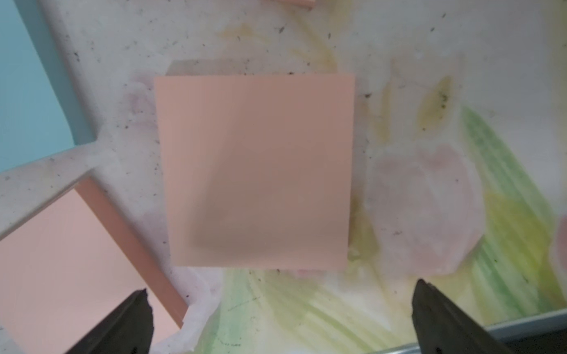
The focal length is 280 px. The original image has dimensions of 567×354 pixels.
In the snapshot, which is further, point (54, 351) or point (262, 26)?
point (54, 351)

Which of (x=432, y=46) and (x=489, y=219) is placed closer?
(x=432, y=46)

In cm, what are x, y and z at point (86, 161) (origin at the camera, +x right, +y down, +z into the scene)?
(-8.9, -0.7, 12.3)

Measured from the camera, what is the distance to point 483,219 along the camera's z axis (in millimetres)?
125

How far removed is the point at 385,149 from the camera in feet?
0.384

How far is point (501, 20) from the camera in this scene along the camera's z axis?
0.329ft

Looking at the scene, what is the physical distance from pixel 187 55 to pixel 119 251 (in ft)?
0.278

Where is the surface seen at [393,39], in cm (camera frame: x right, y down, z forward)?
(4.3, -5.1, 10.4)

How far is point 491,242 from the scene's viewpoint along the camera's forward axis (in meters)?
0.128

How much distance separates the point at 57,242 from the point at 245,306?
0.293 ft

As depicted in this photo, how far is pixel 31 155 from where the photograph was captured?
11.1 centimetres

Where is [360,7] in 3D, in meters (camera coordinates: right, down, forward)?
(0.030, -0.061, 0.101)

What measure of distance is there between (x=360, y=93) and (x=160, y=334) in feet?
0.450

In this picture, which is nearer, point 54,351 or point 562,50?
point 562,50

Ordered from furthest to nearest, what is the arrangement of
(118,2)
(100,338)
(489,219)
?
(489,219) → (118,2) → (100,338)

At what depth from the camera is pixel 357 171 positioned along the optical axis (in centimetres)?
12.0

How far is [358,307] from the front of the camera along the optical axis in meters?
0.141

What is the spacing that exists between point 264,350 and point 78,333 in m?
0.089

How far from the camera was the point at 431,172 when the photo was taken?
11.9 centimetres

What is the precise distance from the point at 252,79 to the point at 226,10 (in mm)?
27

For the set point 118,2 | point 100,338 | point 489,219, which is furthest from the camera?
point 489,219

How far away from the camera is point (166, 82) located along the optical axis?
0.110 m

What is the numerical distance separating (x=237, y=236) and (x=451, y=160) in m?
0.098
